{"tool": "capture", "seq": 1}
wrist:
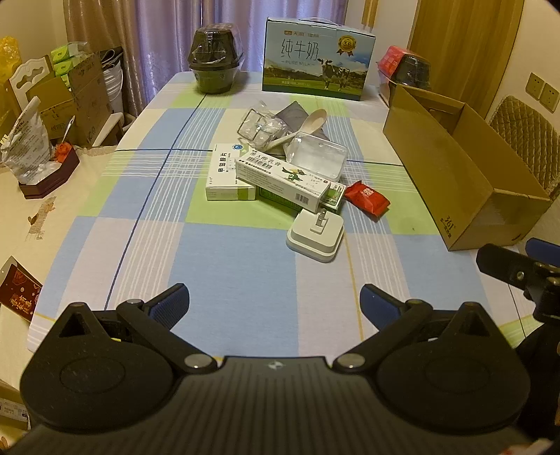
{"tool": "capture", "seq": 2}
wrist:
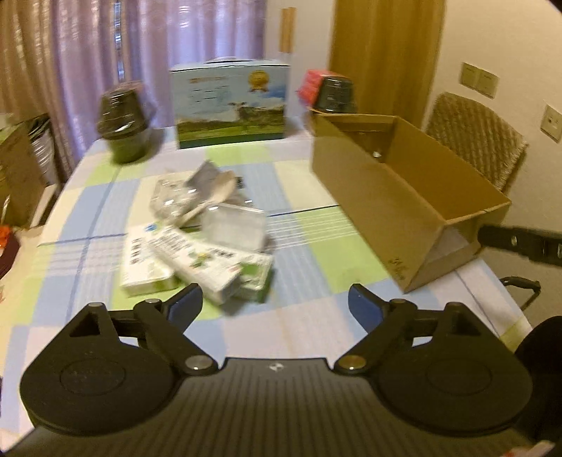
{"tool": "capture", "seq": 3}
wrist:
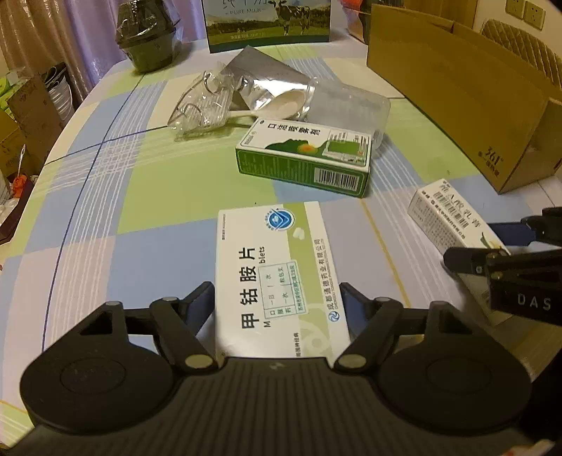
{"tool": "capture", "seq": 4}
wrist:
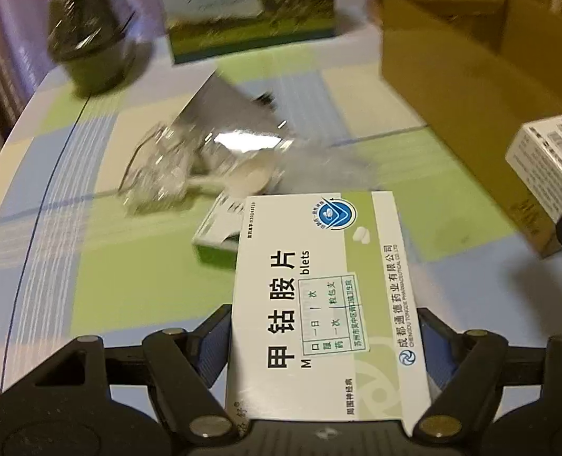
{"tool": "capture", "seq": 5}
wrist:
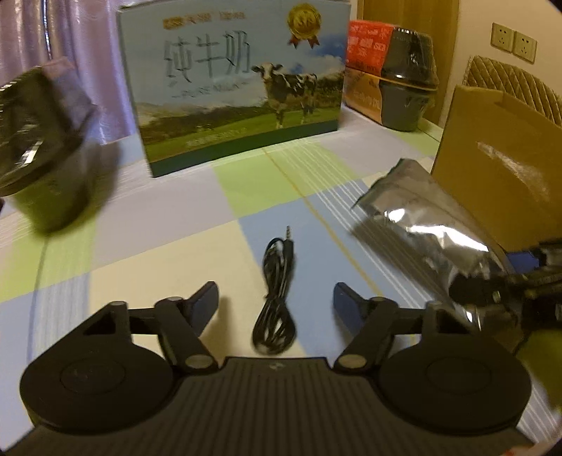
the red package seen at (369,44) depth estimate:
12.8 inches.
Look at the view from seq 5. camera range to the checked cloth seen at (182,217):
9.3 inches.
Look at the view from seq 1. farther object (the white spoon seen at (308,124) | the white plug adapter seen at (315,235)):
The white spoon.
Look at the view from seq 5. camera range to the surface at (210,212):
9.5 inches.
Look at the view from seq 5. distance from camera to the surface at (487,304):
4.7 inches.
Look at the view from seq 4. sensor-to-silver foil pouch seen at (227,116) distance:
14.8 inches.
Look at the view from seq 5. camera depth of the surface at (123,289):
7.0 inches.
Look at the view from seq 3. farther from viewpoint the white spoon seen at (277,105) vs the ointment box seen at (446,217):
The white spoon.
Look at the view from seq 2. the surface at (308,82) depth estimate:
24.9 inches.
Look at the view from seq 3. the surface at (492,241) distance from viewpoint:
5.9 inches.
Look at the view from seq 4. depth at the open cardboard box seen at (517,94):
9.7 inches.
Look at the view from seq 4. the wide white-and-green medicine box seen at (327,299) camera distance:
5.6 inches.
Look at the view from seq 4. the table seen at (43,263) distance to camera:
13.2 inches.
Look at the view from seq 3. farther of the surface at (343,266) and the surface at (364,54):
The surface at (364,54).
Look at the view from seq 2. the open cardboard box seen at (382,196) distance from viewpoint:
13.2 inches.
